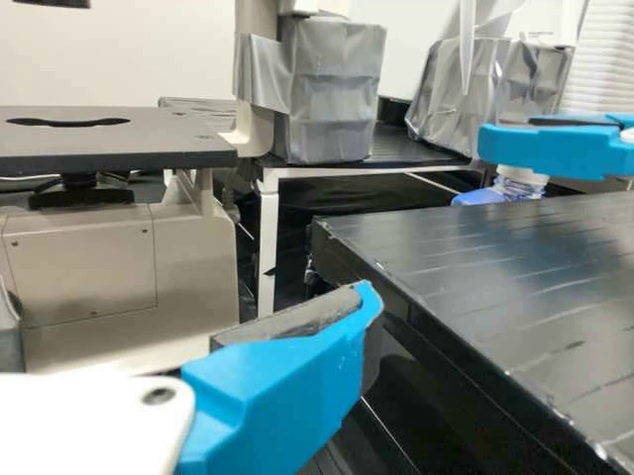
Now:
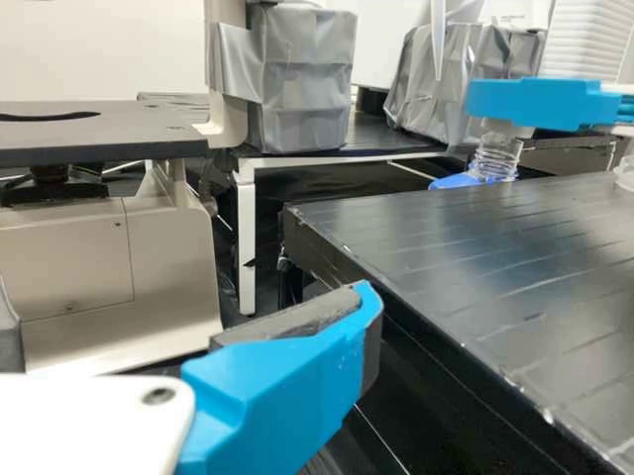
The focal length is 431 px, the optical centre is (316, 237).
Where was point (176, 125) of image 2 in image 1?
[205, 134]
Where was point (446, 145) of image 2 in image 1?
[469, 159]
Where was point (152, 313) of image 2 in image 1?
[173, 319]
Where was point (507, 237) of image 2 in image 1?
[541, 259]
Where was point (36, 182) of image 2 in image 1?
[65, 187]
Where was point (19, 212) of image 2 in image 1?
[47, 216]
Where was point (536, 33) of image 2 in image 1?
[564, 49]
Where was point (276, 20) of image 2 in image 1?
[307, 32]
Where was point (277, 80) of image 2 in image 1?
[306, 92]
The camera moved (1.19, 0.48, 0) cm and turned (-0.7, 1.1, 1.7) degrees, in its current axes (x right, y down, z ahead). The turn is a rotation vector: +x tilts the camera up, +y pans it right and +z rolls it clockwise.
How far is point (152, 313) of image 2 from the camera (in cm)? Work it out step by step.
Same point in image 1: (173, 319)
Lens distortion: small
Corrected for the turn = (173, 319) rotated by (0.7, -1.1, -1.7) degrees = (167, 318)
Parallax in x = 167 − 152 = 15 px
Pixels from centre = 167 − 316 = -149 px
Depth = (focal length × move right − pixels from centre × move ahead) / parallax = (431 × 1.19 − (-149) × 0) / 15 = (512.89 − 0) / 15 = 512.89 / 15 = 34.2 cm
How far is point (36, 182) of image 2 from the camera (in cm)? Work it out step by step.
Same point in image 1: (65, 187)
Lens distortion: small
Corrected for the turn = (65, 187) rotated by (0.7, -1.1, -1.7) degrees = (52, 189)
Parallax in x = 52 − 36 = 16 px
Pixels from centre = 52 − 316 = -264 px
Depth = (focal length × move right − pixels from centre × move ahead) / parallax = (431 × 1.19 − (-264) × 0) / 16 = (512.89 − 0) / 16 = 512.89 / 16 = 32.1 cm
